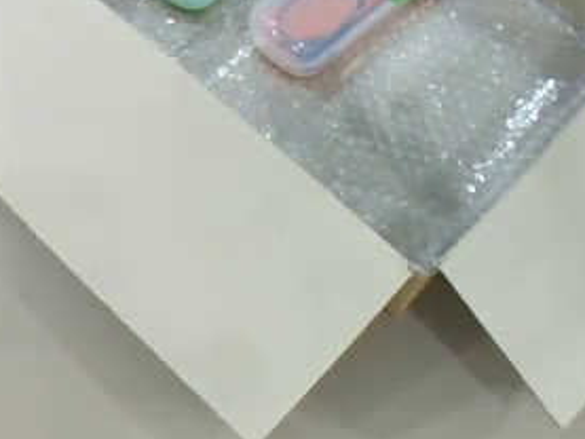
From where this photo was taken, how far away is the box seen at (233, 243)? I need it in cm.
39.1 cm
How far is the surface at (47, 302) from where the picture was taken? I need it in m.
0.465 m
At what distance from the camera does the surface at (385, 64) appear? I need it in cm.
50.9 cm
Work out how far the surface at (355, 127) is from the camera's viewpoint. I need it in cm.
49.4 cm
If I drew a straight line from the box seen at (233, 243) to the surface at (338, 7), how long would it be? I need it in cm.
21.2 cm
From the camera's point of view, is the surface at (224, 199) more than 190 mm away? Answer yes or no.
yes
